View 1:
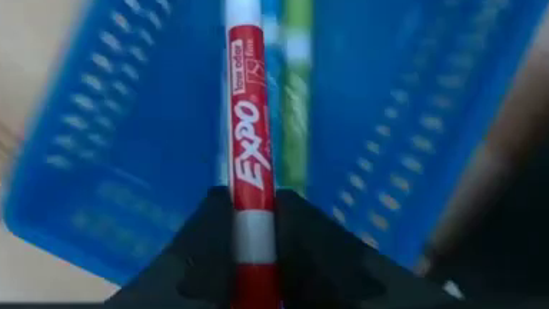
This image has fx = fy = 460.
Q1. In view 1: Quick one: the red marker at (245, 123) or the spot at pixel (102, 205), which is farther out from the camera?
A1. The spot at pixel (102, 205)

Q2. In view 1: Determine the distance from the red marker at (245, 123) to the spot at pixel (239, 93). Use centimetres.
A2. 0.8 centimeters

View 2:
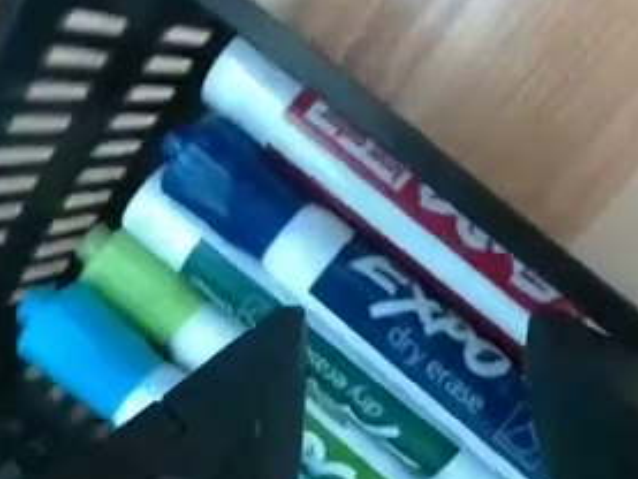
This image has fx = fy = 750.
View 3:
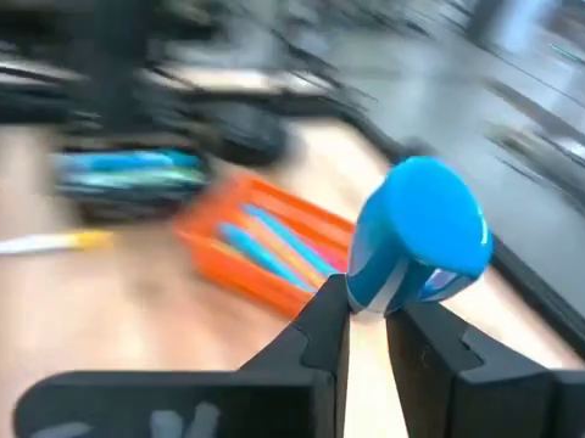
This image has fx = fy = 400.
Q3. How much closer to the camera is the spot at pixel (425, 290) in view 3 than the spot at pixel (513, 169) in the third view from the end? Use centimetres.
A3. 11.1 centimeters

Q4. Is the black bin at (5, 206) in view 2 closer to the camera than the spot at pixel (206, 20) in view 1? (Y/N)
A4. Y

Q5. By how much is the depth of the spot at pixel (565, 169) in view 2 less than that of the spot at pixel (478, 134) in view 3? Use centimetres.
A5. 284.2 centimeters

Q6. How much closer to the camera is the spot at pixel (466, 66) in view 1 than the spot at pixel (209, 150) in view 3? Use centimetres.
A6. 34.6 centimeters

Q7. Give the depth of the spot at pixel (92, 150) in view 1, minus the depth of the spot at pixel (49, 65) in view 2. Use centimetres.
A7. 3.5 centimeters

